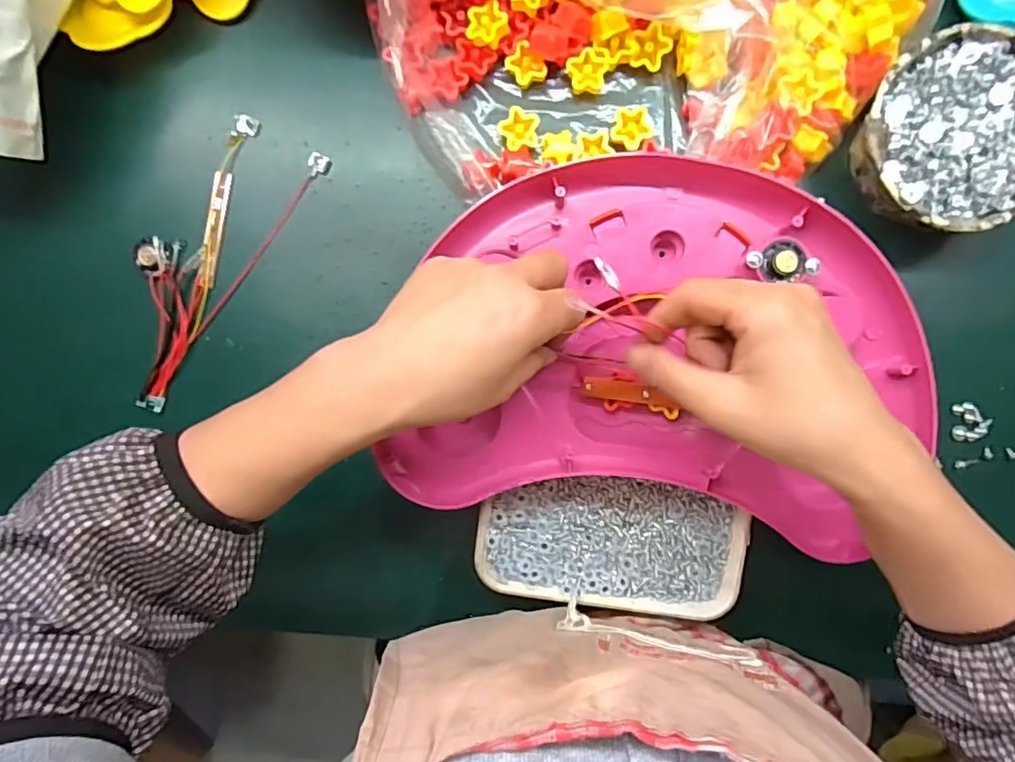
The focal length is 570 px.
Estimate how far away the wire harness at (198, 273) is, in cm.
39.4
